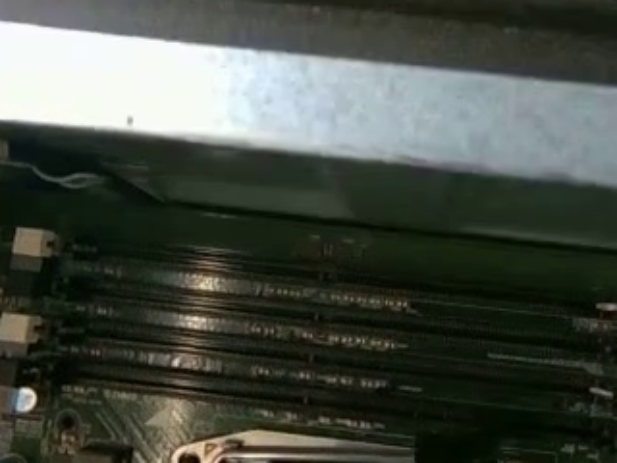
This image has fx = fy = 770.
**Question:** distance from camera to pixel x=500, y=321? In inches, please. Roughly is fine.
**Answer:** 7in

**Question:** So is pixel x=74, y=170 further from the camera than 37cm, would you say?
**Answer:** no

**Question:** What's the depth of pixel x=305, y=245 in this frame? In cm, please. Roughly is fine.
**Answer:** 20cm

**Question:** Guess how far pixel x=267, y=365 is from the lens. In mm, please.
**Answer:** 196mm

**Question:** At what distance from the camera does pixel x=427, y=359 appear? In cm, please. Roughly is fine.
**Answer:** 19cm

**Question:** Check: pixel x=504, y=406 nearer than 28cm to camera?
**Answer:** yes

